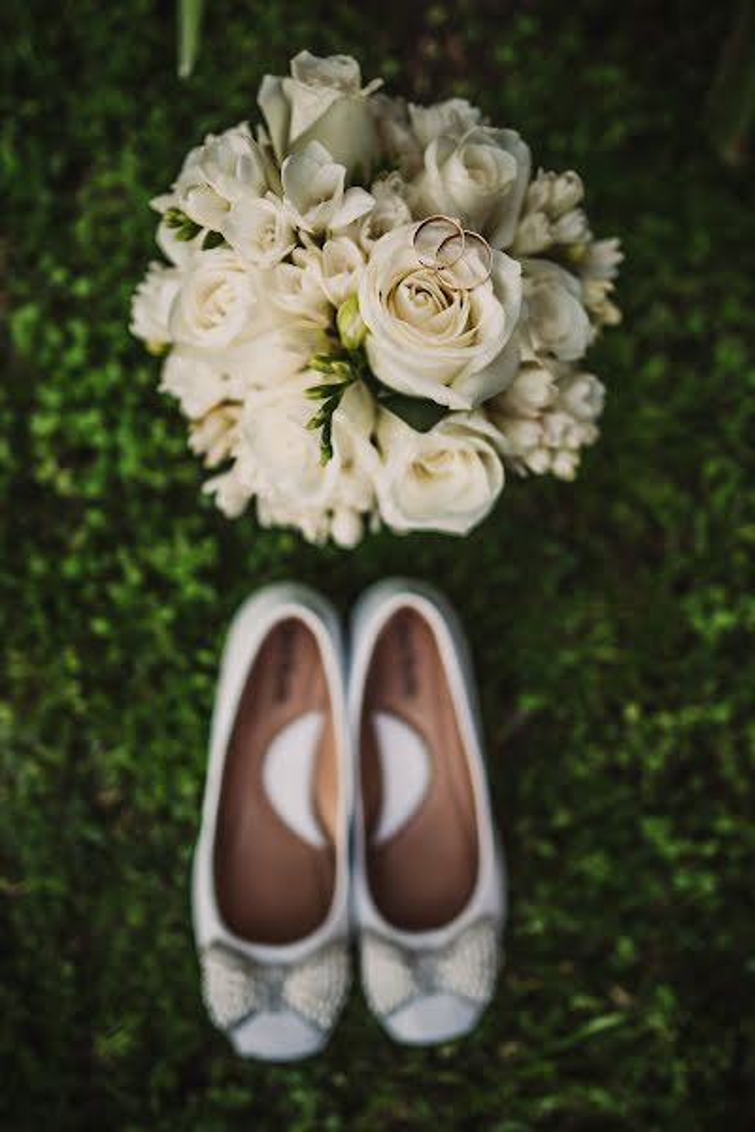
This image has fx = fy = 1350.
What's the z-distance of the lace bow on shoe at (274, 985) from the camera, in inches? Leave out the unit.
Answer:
31
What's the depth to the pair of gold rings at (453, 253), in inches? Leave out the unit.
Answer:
20
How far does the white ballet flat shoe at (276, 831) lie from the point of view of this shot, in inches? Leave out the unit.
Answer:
32
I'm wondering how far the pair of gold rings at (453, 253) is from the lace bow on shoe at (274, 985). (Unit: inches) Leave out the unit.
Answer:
18
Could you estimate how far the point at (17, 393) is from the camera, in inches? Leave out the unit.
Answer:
34
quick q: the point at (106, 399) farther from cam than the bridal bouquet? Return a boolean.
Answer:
true
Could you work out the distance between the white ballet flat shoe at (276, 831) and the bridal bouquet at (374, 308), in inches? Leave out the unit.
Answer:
16
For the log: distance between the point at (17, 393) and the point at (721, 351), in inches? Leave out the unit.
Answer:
18
